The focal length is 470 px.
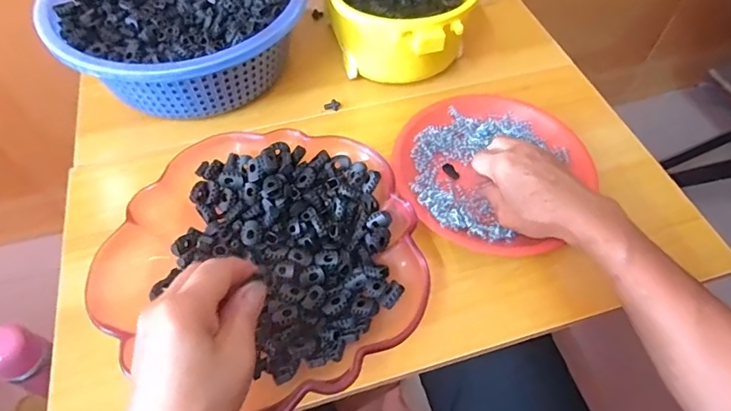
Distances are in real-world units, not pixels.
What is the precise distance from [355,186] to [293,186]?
0.182 ft

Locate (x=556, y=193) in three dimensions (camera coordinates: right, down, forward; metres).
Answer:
(0.150, -0.009, 0.369)

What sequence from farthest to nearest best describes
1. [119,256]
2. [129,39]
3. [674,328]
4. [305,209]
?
[129,39] > [305,209] > [119,256] > [674,328]

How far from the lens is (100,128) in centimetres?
52.2

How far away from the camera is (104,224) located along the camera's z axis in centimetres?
47.3

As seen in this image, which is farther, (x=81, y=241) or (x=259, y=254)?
(x=81, y=241)

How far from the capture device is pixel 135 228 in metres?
0.388

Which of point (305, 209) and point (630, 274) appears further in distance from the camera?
point (305, 209)

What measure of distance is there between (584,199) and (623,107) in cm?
99.2

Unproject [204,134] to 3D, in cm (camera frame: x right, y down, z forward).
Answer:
(-18.5, -8.2, 53.7)

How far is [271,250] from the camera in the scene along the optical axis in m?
0.409

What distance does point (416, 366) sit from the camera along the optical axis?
393 millimetres

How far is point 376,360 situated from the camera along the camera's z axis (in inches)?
15.39

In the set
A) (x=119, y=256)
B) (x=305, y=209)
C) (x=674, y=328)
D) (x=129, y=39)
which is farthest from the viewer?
(x=129, y=39)

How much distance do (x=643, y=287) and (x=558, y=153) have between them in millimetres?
182

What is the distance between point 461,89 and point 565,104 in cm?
12.1

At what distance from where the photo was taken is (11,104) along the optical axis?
73.1 cm

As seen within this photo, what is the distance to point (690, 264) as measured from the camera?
1.442 feet

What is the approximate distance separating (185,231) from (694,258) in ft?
1.528

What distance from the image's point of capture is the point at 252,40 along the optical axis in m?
0.459

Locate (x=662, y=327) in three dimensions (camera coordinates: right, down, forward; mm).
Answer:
(209, 85, 335)

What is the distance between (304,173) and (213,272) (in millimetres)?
166
